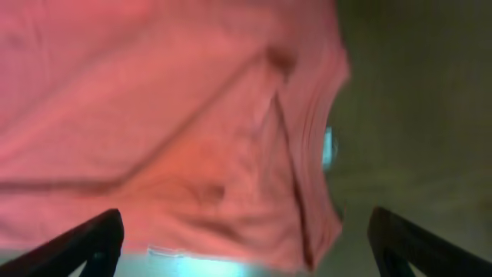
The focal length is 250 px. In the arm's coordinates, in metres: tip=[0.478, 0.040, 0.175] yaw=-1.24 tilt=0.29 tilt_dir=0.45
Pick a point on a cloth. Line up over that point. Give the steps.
Cloth: pixel (167, 93)
Going straight down, the gripper lands at: (250, 146)
Offset right in the image ≈ -0.091 m
Offset up in the image ≈ 0.058 m
Image right, in the arm's axes = (cos(yaw), sin(yaw)) = (cos(-1.24), sin(-1.24)) = (0.325, -0.946)
Image up, in the arm's axes = (-sin(yaw), cos(yaw)) = (0.946, 0.325)
Move = offset right × image right + offset up × image up = -0.091 × (0.325, -0.946) + 0.058 × (0.946, 0.325) = (0.025, 0.105) m
Target = tip + move = (0.478, 0.040) + (0.025, 0.105) = (0.503, 0.145) m
Length of the move = √(0.025² + 0.105²) = 0.108 m
Lined up already (within 0.02 m)? 0.108 ≥ 0.02, so no
